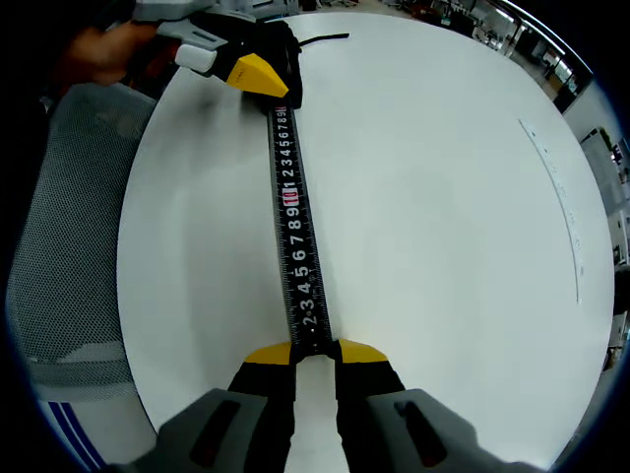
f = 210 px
Input: From where this photo was taken, how far away is the black tape measure at column 302, row 285?
A) 2 inches
B) 9 inches
C) 5 inches
Output: C
